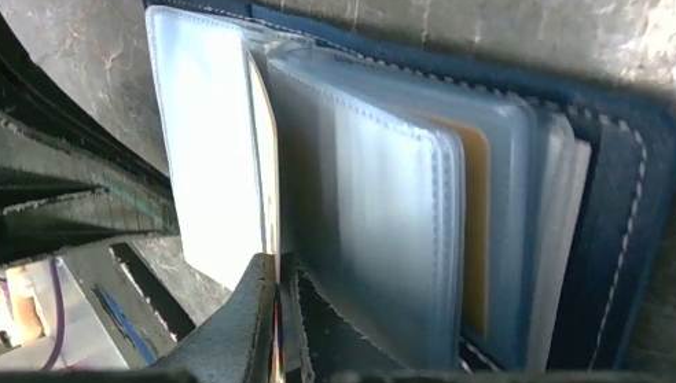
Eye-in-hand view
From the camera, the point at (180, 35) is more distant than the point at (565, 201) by seventy millimetres.
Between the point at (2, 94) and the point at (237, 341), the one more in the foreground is the point at (237, 341).
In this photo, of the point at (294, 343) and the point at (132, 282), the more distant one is the point at (132, 282).
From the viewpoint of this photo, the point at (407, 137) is one hundred four millimetres away.
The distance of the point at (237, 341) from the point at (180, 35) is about one hundred six millimetres.
